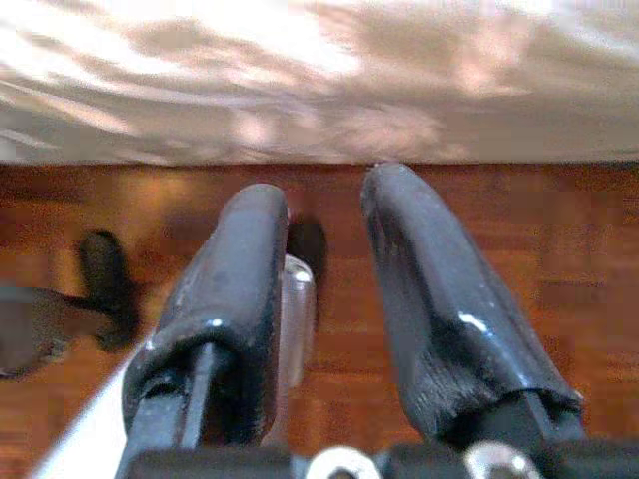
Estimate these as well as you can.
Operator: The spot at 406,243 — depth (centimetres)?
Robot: 6.9
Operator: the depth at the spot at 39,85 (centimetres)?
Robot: 27.1
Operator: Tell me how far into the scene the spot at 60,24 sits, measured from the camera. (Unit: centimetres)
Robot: 24.8
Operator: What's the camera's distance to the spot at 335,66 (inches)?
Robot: 10.7
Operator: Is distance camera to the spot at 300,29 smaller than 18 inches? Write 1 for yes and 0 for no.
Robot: 1
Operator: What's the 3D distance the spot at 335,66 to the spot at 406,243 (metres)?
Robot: 0.235
